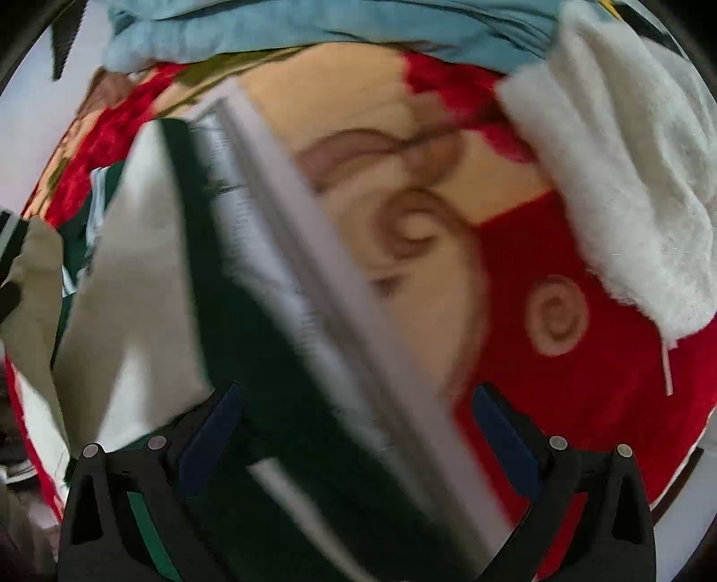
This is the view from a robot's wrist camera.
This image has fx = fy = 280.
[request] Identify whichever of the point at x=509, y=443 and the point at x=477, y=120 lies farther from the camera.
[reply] point at x=477, y=120
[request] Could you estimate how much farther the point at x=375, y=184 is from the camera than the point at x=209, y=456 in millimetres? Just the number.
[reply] 128
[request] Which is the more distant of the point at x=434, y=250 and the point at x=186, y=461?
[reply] point at x=434, y=250
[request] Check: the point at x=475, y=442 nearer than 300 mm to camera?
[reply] yes
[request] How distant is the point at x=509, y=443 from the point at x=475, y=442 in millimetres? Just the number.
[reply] 127
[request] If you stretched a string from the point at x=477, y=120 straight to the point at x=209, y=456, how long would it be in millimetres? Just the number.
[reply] 298
